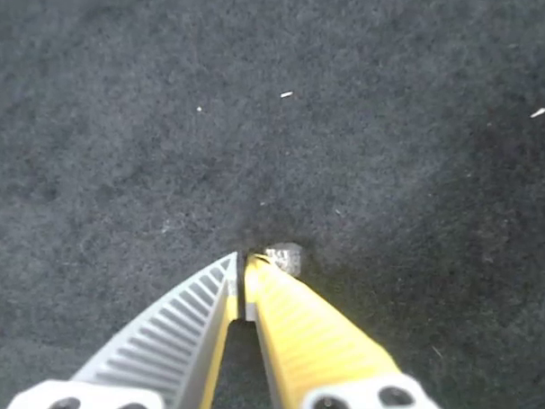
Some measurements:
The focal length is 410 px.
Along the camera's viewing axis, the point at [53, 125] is 11.3 cm out.
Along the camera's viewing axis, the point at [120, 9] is 10.7 cm out.
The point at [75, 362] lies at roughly 12.8 cm from the camera.
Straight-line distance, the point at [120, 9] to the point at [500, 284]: 13.2 cm.
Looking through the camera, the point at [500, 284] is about 12.2 cm away.
